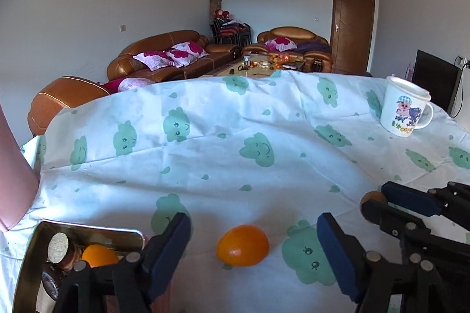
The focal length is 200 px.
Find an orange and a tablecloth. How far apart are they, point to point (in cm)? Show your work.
Orange: pixel (243, 249), depth ≈ 13.9 cm
Tablecloth: pixel (259, 152), depth ≈ 27.0 cm
Offset in the image plane ≈ 8.0 cm
Depth offset = 27.0 - 13.9 = 13.1 cm
Distance = √(offset in the image plane² + depth offset²) = √(8.0² + 13.1²) = 15.3 cm
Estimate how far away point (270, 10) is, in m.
3.26
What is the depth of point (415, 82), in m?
1.42
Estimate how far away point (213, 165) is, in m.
0.25
